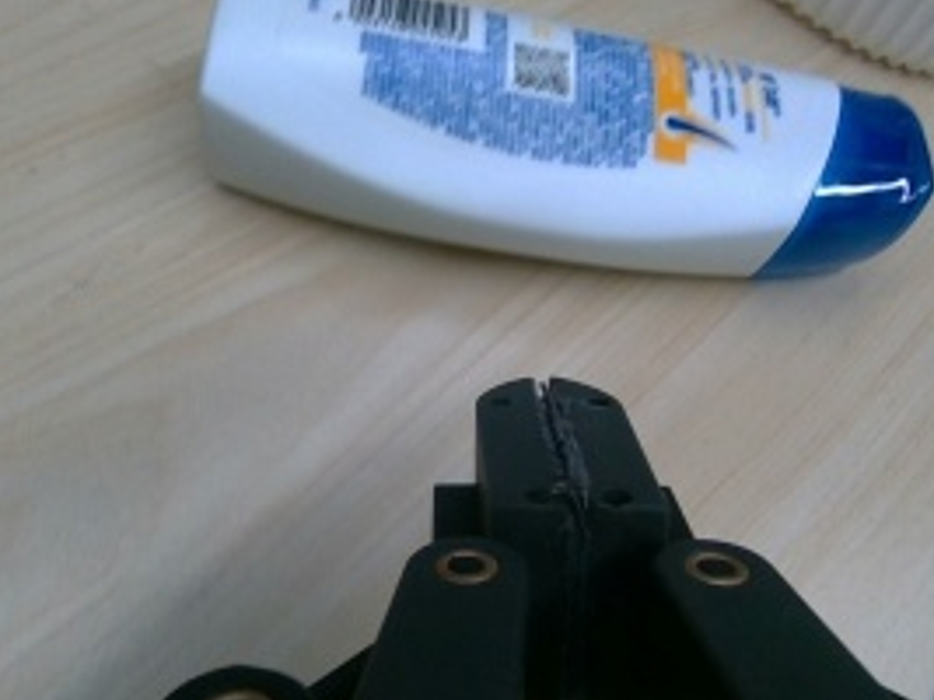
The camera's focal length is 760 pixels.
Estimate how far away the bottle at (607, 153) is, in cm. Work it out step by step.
Physical size ≈ 15.7 cm
Opposite edges: (205, 73), (915, 215)
Size in the image = √((915 - 205)² + (215 - 73)²) = 724 px
Distance from the camera = focal length · physical size / size in the image = 760 · 15.7 / 724 = 16.5 cm
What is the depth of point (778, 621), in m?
0.06
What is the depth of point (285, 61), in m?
0.15
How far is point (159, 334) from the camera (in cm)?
15.6
